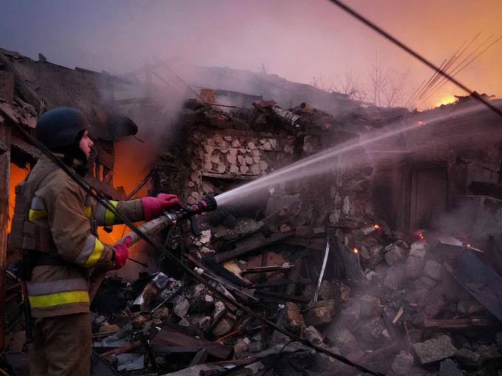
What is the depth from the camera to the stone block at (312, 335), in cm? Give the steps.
Opposite edges: (305, 328), (323, 344)
True size parallel to the image plane ≈ 35.6 cm
Size in the image = sqrt((323 - 305)^2 + (344 - 328)^2) = 24 px
Focal length ≈ 390 px
Distance from the camera = focal length * true size / size in the image = 390 * 35.6 / 24 = 578.5 cm
